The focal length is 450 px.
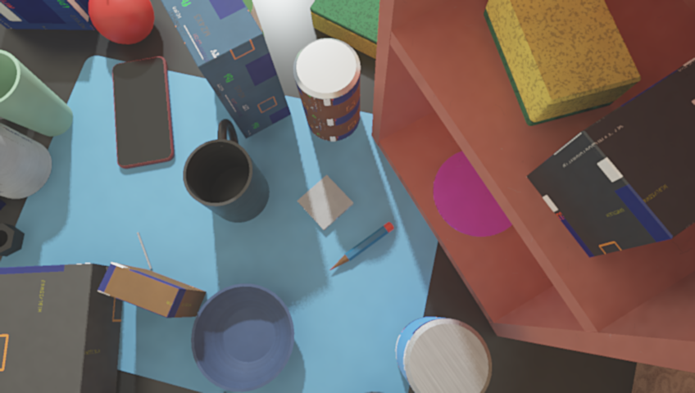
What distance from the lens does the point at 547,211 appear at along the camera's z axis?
0.940 feet

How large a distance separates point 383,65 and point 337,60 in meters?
0.081

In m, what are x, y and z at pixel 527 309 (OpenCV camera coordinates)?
(0.178, 0.111, 0.446)

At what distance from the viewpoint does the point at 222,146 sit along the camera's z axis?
1.562 feet

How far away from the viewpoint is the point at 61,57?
1.938 feet

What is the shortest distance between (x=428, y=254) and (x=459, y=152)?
4.82 inches

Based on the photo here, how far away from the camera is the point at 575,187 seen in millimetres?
249

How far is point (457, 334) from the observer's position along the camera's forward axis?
15.24 inches

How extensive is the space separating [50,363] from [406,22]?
447 millimetres

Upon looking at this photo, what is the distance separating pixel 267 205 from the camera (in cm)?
53.3

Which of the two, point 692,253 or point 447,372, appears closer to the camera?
point 692,253

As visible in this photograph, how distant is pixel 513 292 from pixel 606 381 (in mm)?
132

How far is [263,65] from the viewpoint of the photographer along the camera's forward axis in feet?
1.437

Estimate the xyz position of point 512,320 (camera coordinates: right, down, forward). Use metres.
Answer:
(0.159, 0.119, 0.434)

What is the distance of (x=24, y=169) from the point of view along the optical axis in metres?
0.507

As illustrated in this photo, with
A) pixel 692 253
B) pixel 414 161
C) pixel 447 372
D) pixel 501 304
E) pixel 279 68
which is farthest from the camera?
pixel 279 68

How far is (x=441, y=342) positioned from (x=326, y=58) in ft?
0.933

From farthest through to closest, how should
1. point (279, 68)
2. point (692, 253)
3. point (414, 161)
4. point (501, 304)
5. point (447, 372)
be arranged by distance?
point (279, 68) → point (414, 161) → point (501, 304) → point (447, 372) → point (692, 253)

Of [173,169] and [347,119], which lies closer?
[347,119]

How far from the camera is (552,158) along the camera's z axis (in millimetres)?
253

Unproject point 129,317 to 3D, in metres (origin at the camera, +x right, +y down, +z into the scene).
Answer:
(-0.244, 0.135, 0.506)

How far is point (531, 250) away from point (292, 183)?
0.310 metres
